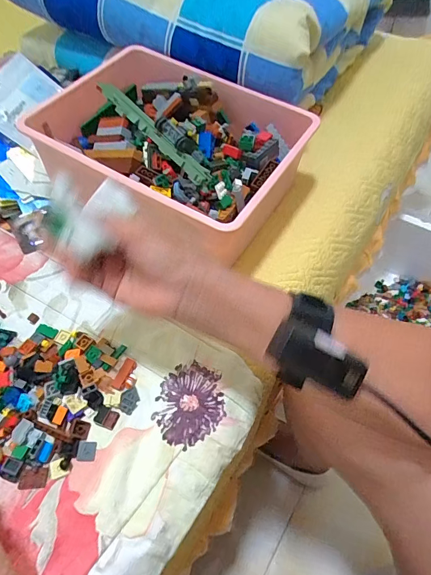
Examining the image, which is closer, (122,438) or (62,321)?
(122,438)

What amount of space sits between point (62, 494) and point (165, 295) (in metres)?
0.20

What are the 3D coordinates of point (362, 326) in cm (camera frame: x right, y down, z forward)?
(12.0, 3.2, 32.2)

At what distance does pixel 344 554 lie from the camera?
0.69 meters

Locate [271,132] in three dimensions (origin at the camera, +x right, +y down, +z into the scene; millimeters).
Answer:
(71, -195, 493)

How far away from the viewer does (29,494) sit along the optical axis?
1.128 feet

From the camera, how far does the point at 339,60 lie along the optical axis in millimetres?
714

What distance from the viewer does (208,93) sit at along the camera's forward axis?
0.51 meters

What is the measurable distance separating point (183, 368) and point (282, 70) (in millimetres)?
403

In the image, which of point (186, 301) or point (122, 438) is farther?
point (122, 438)

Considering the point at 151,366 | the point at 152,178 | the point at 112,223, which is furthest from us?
the point at 152,178

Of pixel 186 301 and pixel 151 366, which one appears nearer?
pixel 186 301

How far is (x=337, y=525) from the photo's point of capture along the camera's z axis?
28.06 inches

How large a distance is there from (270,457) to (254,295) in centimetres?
54.1

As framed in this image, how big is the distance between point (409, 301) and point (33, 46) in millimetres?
972

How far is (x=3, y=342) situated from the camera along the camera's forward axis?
42.9cm

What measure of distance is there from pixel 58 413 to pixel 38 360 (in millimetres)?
62

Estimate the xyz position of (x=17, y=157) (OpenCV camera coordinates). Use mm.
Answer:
(-278, -183, 551)

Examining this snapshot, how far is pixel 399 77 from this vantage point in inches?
32.72

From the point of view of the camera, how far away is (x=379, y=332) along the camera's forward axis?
0.32 meters

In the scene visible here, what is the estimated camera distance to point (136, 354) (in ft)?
1.36

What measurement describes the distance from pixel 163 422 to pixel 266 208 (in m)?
0.33

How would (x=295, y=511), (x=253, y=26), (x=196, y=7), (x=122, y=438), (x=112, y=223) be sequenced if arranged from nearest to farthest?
(x=112, y=223) < (x=122, y=438) < (x=253, y=26) < (x=196, y=7) < (x=295, y=511)
